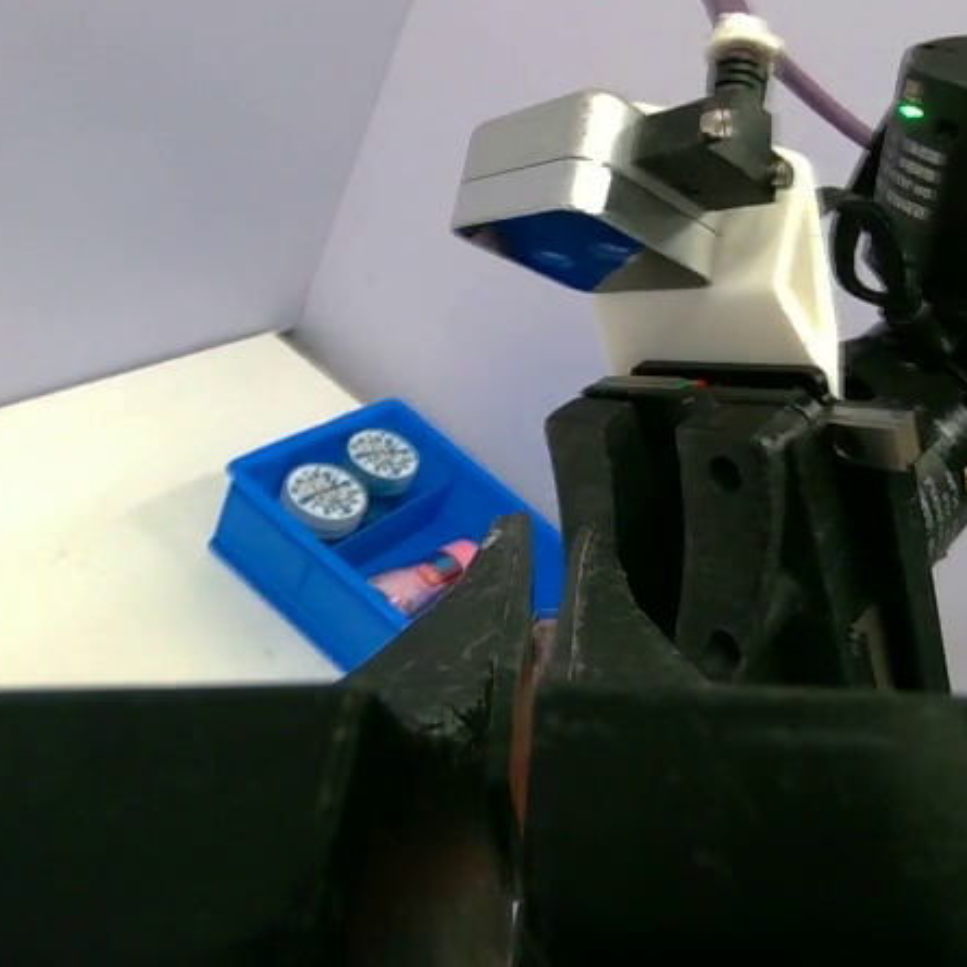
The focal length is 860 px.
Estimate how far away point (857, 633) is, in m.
0.164
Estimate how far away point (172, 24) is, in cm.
57.4
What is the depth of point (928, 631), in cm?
17.5
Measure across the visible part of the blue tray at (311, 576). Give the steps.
Actual size ≈ 23.6 cm
Edge pixels: (239, 573), (512, 491)
Size in pixels = √((512 - 239)² + (573 - 491)²) = 285 px
